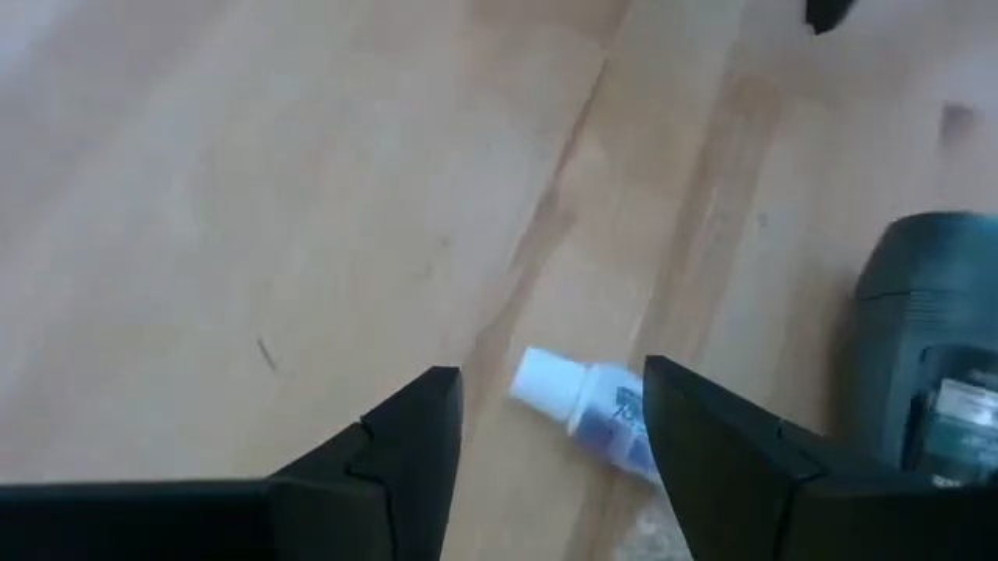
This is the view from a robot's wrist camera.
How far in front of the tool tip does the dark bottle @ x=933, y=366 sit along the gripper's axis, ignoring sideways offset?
0.02 m

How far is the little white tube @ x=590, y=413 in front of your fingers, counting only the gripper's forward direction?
0.02 m

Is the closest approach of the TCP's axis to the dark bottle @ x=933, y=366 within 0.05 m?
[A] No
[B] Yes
[A]

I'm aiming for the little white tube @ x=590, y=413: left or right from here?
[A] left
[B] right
[B]

